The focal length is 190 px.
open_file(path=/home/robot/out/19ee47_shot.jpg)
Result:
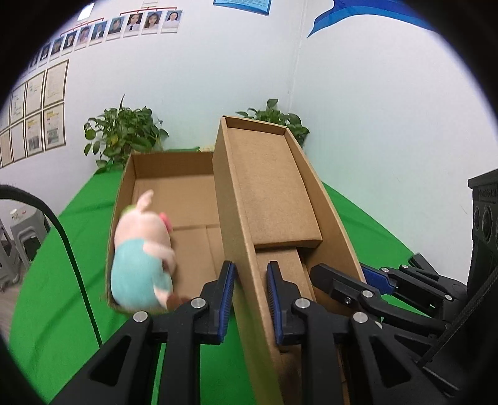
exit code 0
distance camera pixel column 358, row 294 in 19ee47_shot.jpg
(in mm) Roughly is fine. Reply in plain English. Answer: Along the camera's viewing axis, pixel column 358, row 294 in 19ee47_shot.jpg is 96 mm out.
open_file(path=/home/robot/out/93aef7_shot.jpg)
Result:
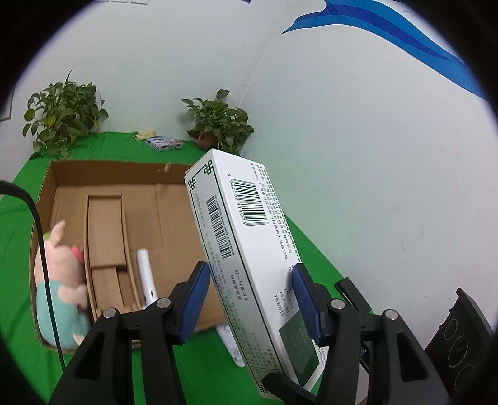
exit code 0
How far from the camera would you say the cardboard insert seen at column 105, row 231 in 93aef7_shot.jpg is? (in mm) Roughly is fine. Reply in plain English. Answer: The distance from the camera to the cardboard insert seen at column 105, row 231 in 93aef7_shot.jpg is 271 mm.
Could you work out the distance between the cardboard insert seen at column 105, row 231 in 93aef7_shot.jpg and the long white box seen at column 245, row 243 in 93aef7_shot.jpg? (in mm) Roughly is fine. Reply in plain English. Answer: The actual distance between the cardboard insert seen at column 105, row 231 in 93aef7_shot.jpg and the long white box seen at column 245, row 243 in 93aef7_shot.jpg is close to 298 mm.
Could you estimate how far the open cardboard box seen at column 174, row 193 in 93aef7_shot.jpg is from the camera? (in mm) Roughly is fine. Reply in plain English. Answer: The distance from the camera to the open cardboard box seen at column 174, row 193 in 93aef7_shot.jpg comes out to 453 mm.
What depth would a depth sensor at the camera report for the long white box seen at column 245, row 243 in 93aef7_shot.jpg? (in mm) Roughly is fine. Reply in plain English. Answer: The picture puts the long white box seen at column 245, row 243 in 93aef7_shot.jpg at a depth of 107 mm.
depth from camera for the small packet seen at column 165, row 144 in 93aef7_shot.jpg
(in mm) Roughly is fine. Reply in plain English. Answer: The small packet seen at column 165, row 144 in 93aef7_shot.jpg lies at roughly 935 mm from the camera.
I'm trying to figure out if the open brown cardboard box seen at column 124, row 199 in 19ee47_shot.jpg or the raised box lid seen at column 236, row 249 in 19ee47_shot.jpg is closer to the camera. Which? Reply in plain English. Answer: Checking the open brown cardboard box seen at column 124, row 199 in 19ee47_shot.jpg against the raised box lid seen at column 236, row 249 in 19ee47_shot.jpg, the one with less depth is the raised box lid.
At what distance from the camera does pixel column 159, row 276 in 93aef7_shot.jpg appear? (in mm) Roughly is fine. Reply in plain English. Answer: The depth of pixel column 159, row 276 in 93aef7_shot.jpg is 336 mm.
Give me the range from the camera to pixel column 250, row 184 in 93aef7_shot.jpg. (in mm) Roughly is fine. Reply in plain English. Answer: Pixel column 250, row 184 in 93aef7_shot.jpg has a depth from the camera of 129 mm.
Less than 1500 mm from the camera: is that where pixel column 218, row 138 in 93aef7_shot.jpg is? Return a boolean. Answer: True
